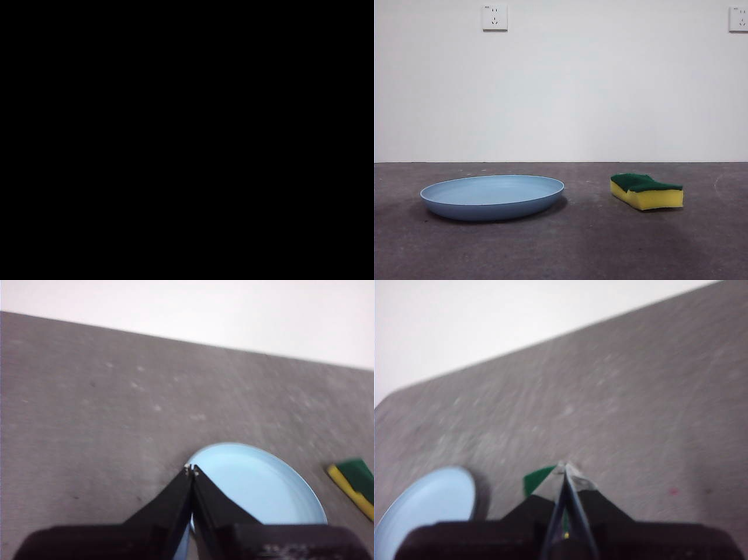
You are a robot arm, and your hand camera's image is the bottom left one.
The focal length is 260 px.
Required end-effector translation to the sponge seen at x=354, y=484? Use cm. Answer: 26.4 cm right; 17.7 cm down; 25.3 cm forward
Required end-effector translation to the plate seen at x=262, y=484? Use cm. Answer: 10.8 cm right; 16.0 cm down; 22.7 cm forward
